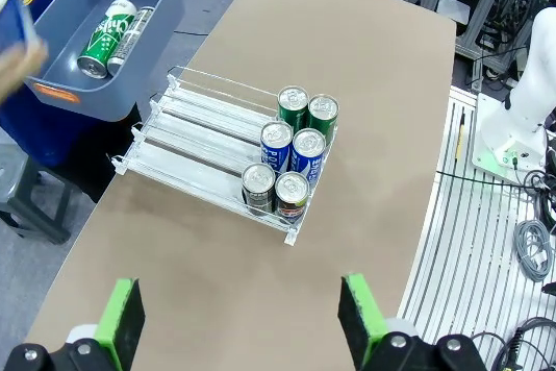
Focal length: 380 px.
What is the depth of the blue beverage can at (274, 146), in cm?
59.7
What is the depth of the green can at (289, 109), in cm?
63.8
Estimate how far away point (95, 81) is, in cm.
53.6
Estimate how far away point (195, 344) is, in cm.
58.1
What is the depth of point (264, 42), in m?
0.861
